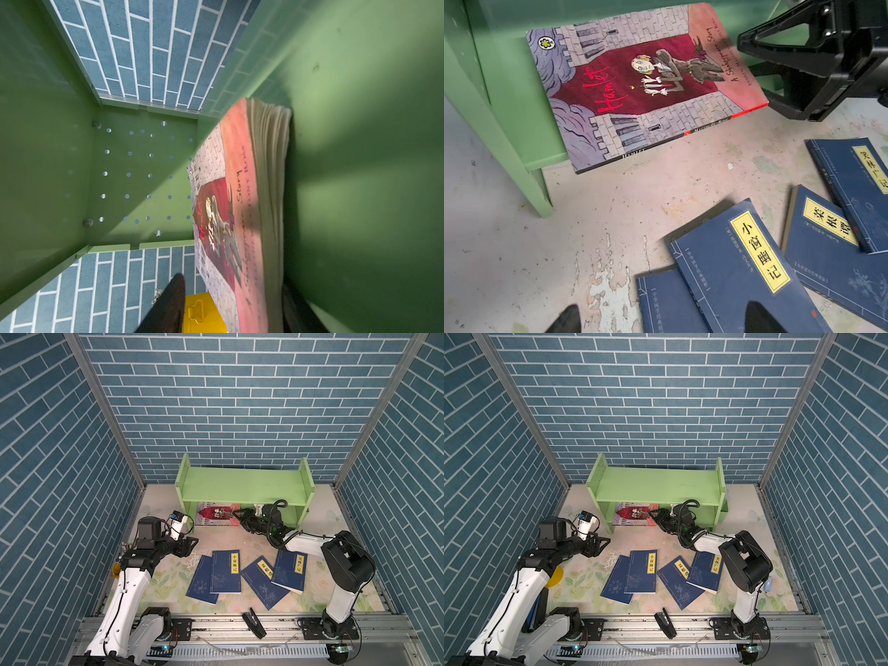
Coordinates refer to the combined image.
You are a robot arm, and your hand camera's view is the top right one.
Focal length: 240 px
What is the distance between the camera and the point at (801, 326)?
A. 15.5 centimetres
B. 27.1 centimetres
B.
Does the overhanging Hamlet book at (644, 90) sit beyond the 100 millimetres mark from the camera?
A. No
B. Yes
B.
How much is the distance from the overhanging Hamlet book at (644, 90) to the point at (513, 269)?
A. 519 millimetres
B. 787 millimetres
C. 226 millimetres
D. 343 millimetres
C.
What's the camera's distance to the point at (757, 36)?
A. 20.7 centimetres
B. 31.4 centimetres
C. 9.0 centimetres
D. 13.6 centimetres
A.
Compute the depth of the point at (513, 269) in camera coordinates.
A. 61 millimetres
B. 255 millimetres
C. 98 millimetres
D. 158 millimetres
B.
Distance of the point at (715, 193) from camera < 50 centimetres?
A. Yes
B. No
A.
